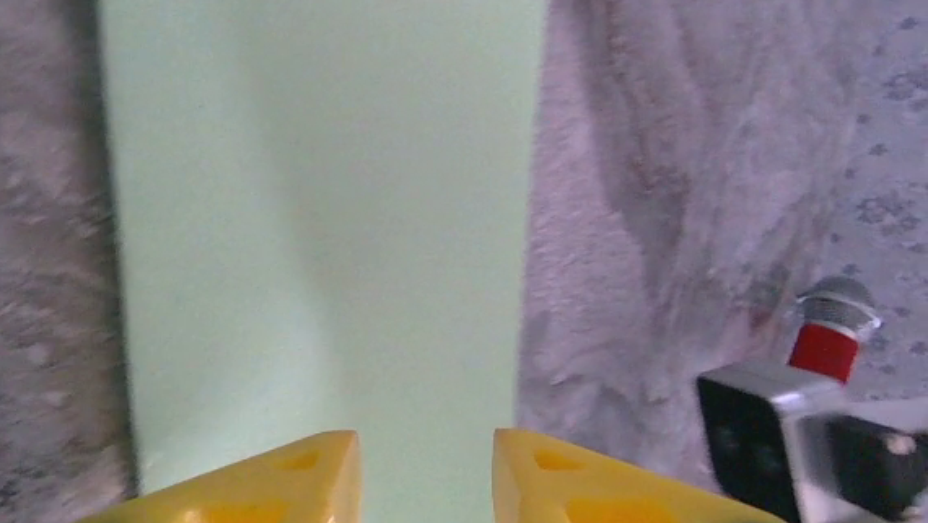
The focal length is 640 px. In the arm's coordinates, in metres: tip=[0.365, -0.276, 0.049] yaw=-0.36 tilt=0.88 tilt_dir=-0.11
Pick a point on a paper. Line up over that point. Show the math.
Paper: at (321, 123)
Going straight down, the gripper lands at: (281, 391)
Gap right in the image ≈ 0.009 m
Gap up in the image ≈ 0.047 m
Image right, in the arm's axes = (cos(yaw), sin(yaw)) = (cos(-0.36), sin(-0.36)) = (0.936, -0.352)
Image up, in the arm's axes = (-sin(yaw), cos(yaw)) = (0.352, 0.936)
Move = gap right × image right + gap up × image up = 0.009 × (0.936, -0.352) + 0.047 × (0.352, 0.936) = (0.025, 0.041) m
Target = tip + move = (0.365, -0.276) + (0.025, 0.041) = (0.390, -0.235) m
Distance to move = √(0.025² + 0.041²) = 0.048 m
Lined up to begin with (within 0.02 m)? 0.048 ≥ 0.02, so no
